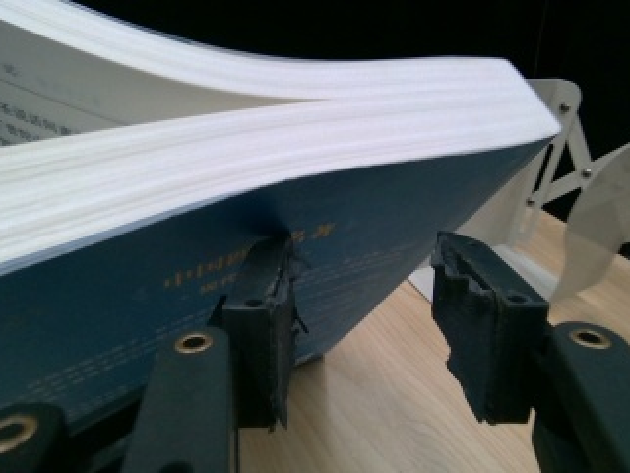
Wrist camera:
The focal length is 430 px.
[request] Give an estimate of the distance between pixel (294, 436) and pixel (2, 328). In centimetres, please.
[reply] approximately 20.4 cm
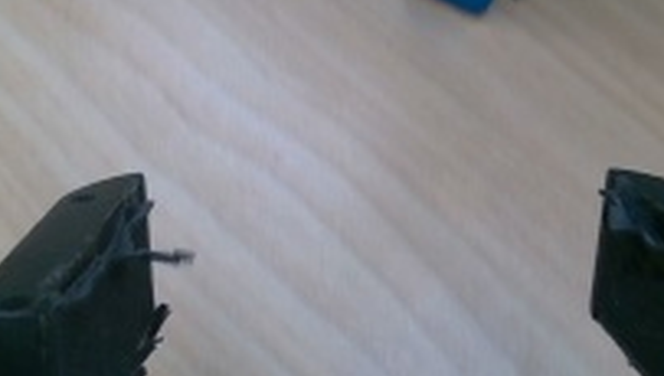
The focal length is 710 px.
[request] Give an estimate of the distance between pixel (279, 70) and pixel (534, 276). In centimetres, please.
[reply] approximately 8.9 cm
